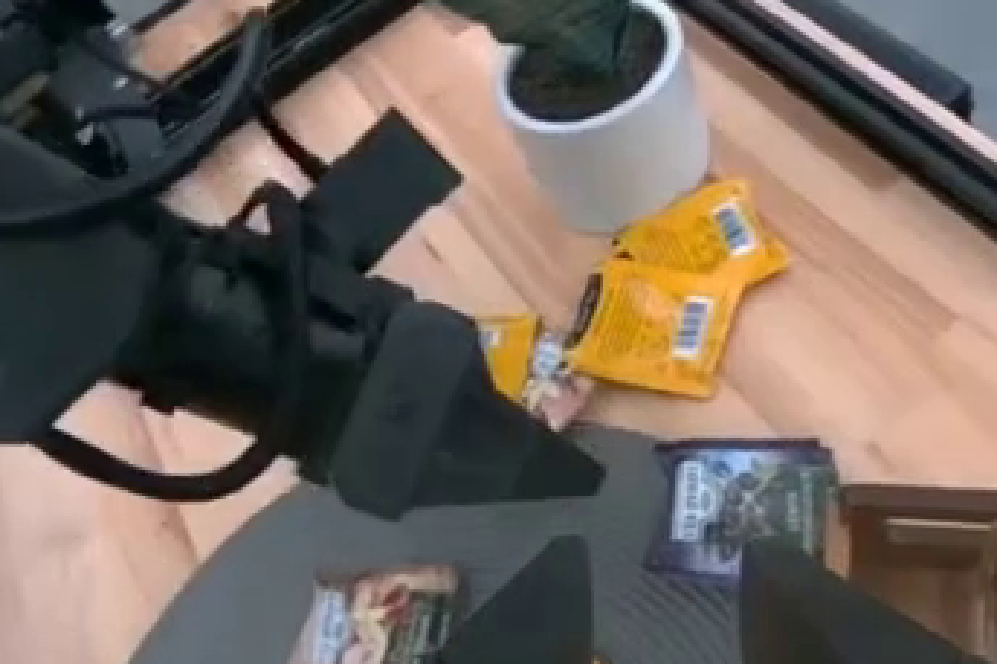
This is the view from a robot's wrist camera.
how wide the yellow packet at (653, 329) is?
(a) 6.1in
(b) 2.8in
(b)
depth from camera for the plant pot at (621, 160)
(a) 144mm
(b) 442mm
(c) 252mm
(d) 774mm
(b)
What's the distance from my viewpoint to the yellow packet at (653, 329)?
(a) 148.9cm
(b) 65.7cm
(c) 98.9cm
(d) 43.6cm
(d)
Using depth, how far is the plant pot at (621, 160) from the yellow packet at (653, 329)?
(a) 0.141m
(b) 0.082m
(b)
